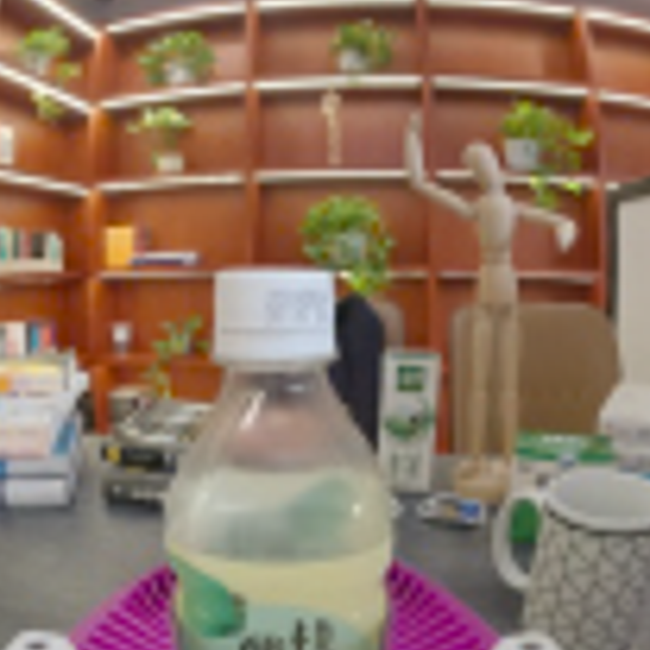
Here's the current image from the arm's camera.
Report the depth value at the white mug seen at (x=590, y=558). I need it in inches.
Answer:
9.4 inches.
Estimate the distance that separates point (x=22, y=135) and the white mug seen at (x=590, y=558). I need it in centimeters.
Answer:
278.9 centimeters.
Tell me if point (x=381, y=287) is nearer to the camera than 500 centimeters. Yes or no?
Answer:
Yes.
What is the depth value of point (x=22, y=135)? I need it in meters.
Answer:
2.275 meters.
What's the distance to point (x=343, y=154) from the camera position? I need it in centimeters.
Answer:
253.6 centimeters.
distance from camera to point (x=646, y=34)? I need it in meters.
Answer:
2.221 meters.
